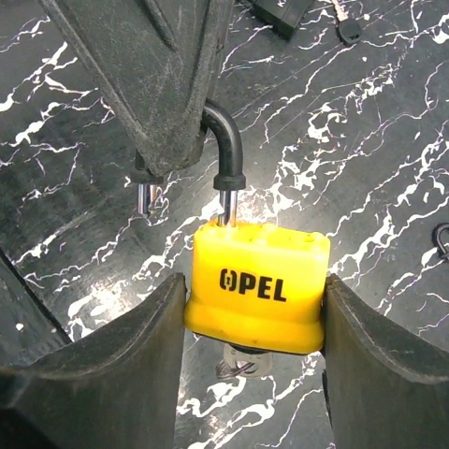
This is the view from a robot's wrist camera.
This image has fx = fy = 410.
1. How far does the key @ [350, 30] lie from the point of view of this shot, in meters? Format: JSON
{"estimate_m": 0.440}
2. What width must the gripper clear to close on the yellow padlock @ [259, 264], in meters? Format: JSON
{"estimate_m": 0.041}
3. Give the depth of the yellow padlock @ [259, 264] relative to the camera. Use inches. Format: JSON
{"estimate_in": 4.9}
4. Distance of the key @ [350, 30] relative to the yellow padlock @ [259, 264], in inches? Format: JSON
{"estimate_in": 15.8}
